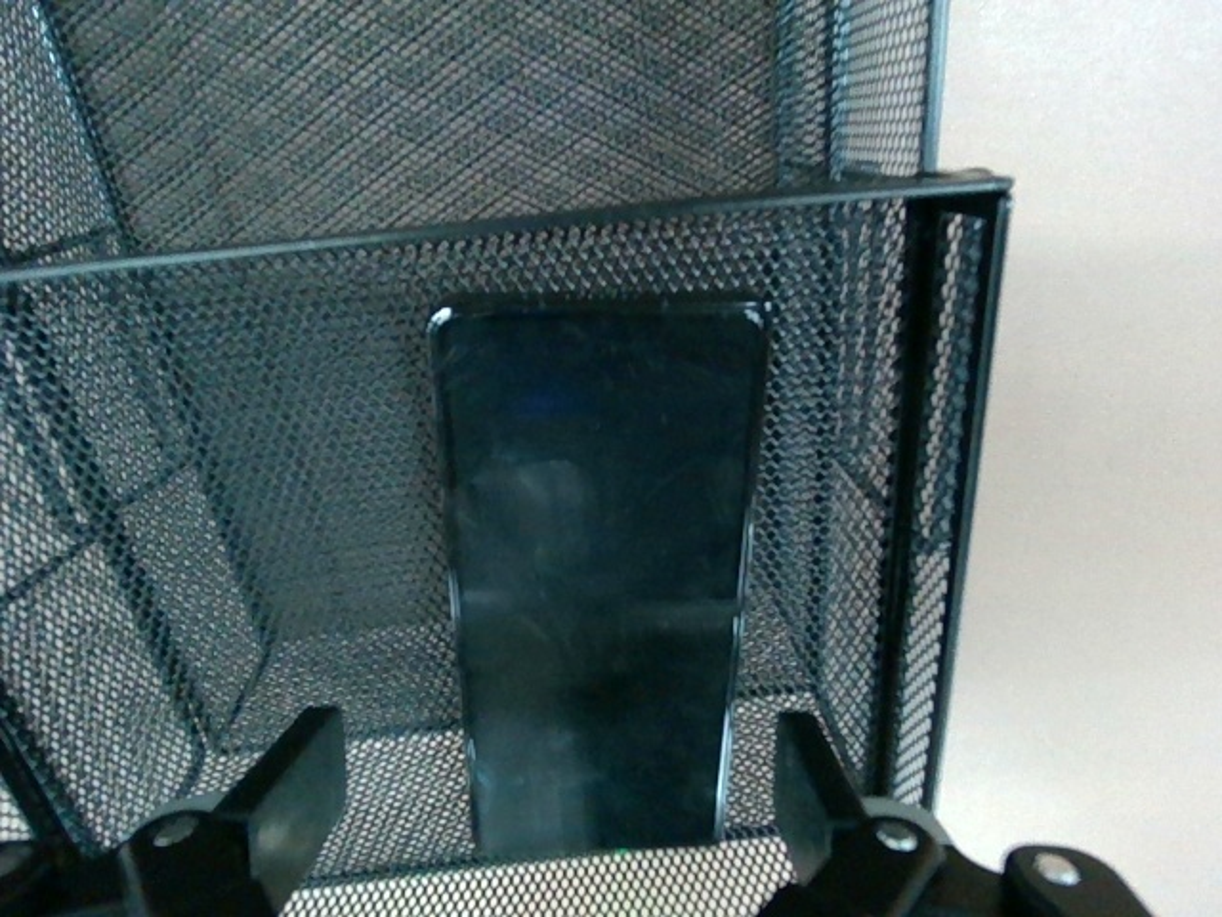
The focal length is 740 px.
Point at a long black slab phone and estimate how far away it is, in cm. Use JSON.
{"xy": [592, 554], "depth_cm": 17.0}
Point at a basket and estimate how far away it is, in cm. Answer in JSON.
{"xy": [573, 222], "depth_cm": 12.6}
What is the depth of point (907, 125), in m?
0.159
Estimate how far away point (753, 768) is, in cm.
25.2
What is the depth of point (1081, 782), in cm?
41.1
